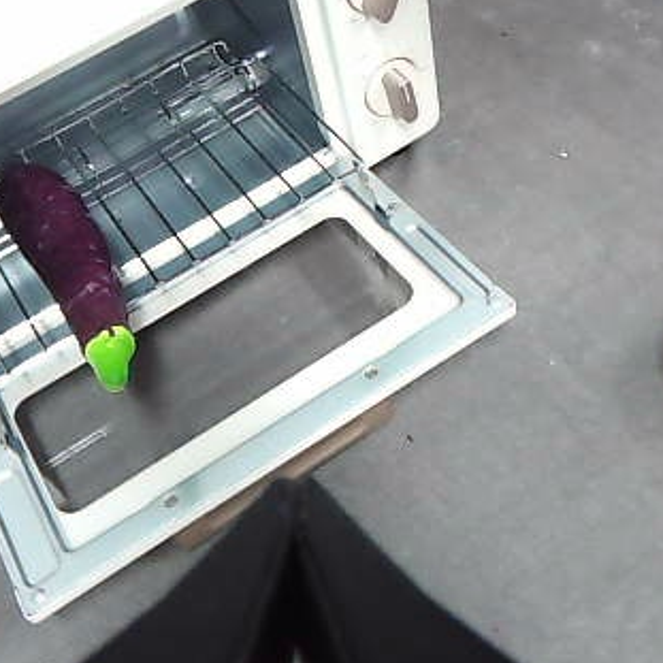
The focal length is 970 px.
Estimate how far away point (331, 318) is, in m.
0.585
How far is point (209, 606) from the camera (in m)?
0.093
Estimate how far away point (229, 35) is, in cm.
66.7
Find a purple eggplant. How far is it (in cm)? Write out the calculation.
Position in the image: (47, 218)
Endpoints: (49, 287), (107, 251)
Size in pixels = sqrt((107 - 49)^2 + (287 - 251)^2) = 68 px
True size: about 3.6 cm
Distance = focal length * true size / size in pixels = 970 * 3.6 / 68 = 51.4 cm
